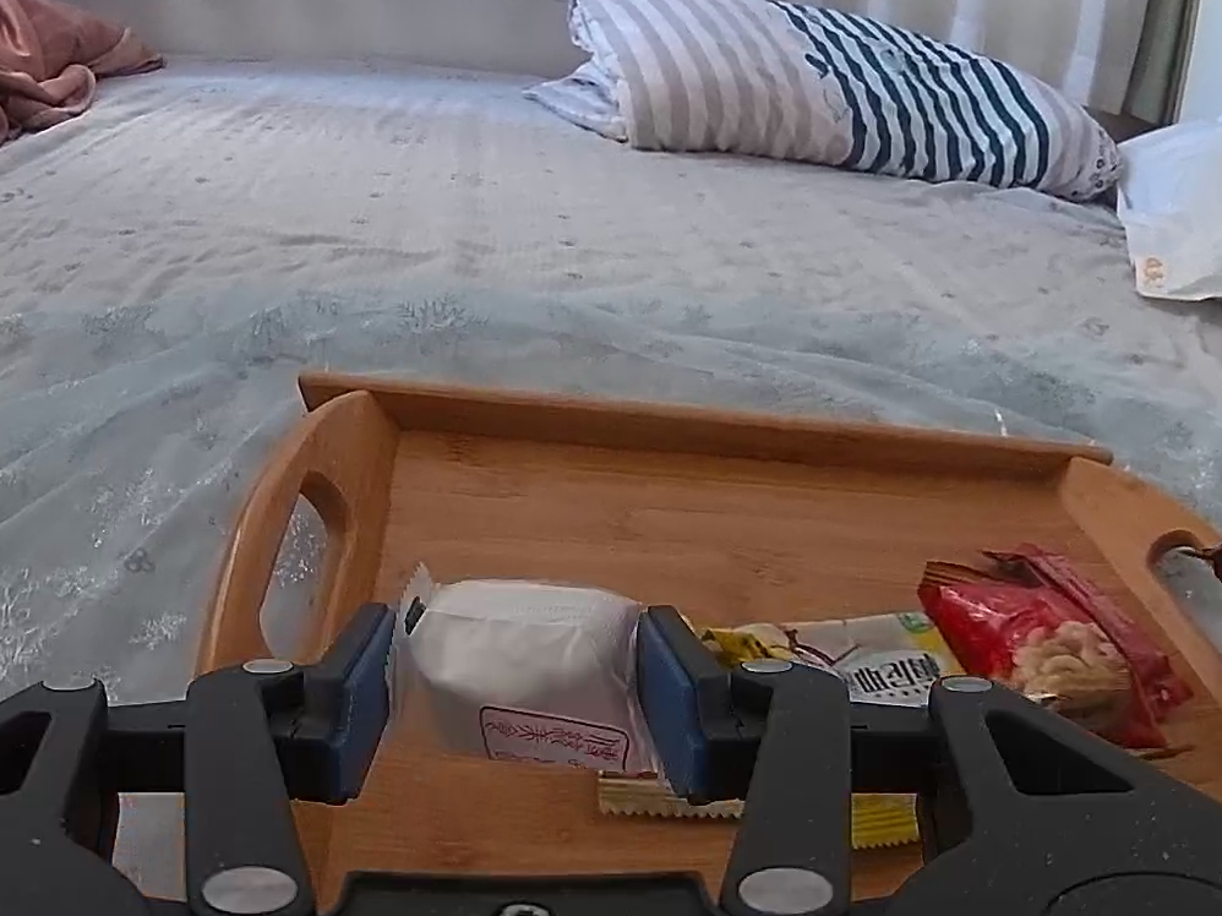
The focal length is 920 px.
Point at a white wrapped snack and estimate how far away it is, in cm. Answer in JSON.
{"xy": [530, 650], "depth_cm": 13.9}
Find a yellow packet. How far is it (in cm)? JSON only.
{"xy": [879, 816], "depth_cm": 18.8}
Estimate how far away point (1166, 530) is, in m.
0.31
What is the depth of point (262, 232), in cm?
60.0
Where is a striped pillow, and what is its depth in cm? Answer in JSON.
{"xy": [849, 93], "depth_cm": 112.0}
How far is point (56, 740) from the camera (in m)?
0.08
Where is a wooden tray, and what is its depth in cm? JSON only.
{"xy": [702, 430], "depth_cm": 35.9}
